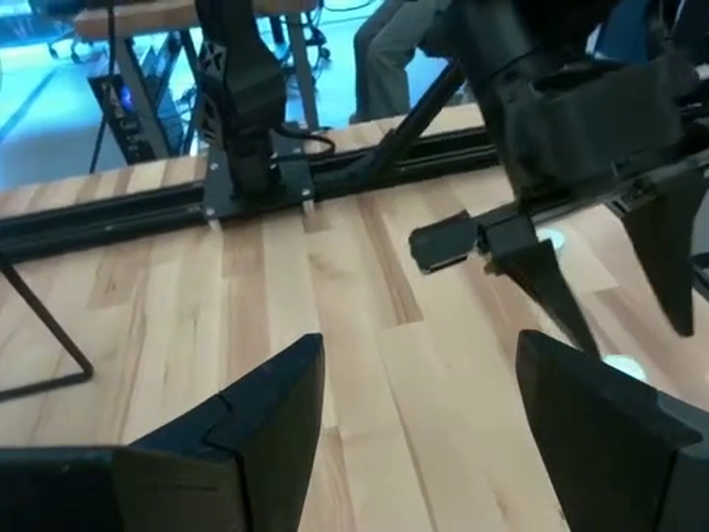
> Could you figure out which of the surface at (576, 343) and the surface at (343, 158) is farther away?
surface at (343, 158)
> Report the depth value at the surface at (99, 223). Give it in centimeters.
56.1
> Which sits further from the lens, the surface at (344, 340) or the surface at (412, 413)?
surface at (344, 340)
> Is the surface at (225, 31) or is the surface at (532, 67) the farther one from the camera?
surface at (225, 31)
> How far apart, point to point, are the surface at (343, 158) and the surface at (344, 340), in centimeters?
27.5
